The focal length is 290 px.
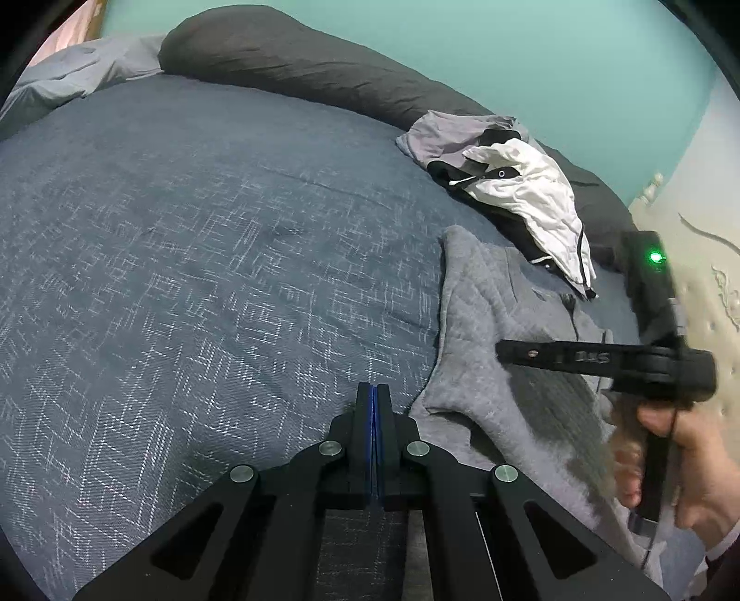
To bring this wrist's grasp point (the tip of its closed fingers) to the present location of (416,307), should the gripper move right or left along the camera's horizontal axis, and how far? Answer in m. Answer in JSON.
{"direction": "right", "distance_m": 0.031}

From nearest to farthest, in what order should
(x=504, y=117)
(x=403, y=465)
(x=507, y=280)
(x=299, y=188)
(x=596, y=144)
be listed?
(x=403, y=465) < (x=299, y=188) < (x=507, y=280) < (x=504, y=117) < (x=596, y=144)

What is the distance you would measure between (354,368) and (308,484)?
0.338 ft

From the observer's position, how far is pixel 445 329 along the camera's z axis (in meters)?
0.211

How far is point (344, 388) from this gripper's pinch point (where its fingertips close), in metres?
0.030

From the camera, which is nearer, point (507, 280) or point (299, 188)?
point (299, 188)

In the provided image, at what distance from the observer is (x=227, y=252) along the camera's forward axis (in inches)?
6.96

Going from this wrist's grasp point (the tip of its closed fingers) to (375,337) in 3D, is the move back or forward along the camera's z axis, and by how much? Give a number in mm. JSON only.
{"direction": "forward", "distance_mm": 58}

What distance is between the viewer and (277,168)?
0.283 meters

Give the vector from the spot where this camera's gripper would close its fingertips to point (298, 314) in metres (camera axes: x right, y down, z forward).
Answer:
(-0.049, -0.034, 0.042)

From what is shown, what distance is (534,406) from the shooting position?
18.4 centimetres

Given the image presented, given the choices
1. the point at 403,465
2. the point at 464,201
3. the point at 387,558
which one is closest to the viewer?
the point at 403,465

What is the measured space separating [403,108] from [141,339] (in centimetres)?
71.0

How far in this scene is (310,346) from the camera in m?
0.162

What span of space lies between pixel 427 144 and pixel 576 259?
15.82 inches

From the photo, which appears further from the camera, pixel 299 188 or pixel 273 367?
pixel 299 188

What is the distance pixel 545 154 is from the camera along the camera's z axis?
52.4 cm

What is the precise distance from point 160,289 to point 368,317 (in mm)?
139

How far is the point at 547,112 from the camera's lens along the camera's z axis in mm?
678

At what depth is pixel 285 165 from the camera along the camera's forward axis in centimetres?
29.3

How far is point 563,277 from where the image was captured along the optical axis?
19.35 inches

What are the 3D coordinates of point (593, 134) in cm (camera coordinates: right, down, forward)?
(82.6, -68.7, 70.0)

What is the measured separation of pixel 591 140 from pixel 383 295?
1165 millimetres

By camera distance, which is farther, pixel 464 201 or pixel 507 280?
pixel 464 201

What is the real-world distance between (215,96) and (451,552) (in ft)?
2.257

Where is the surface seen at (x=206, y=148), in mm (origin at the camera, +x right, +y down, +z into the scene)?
(-206, -198, 257)

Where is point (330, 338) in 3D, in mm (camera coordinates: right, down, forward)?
(-29, 15, 172)
